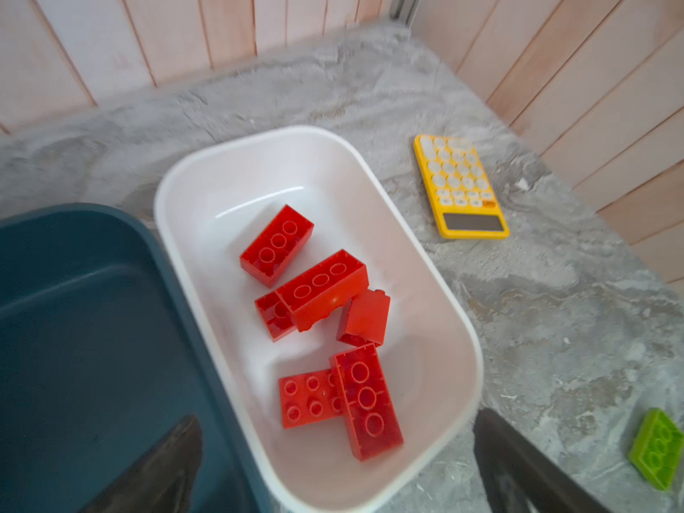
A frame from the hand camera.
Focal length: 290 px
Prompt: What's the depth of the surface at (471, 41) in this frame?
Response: That's 18.6in.

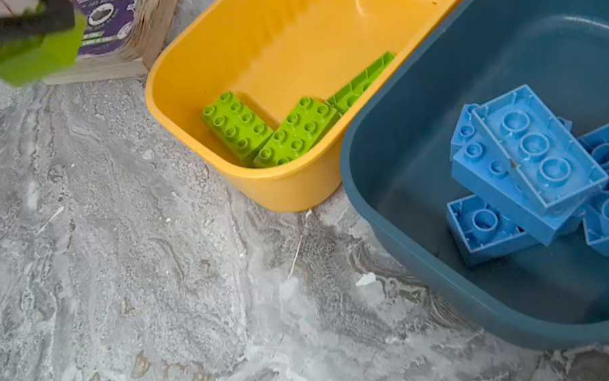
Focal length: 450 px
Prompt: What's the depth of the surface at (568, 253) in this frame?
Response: That's 10.1in.

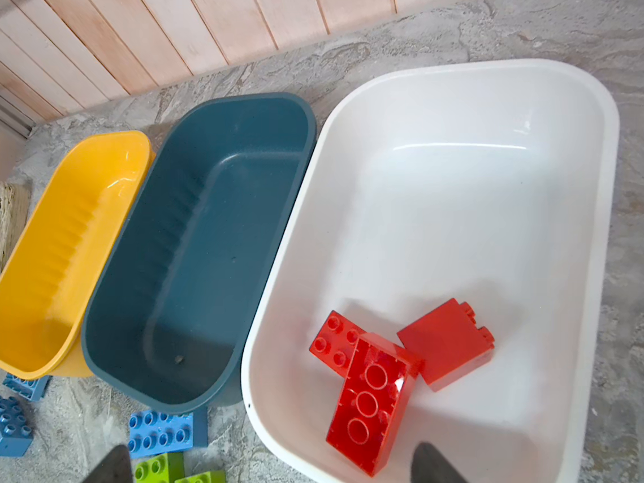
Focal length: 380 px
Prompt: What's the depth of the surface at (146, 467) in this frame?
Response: That's 10.5in.

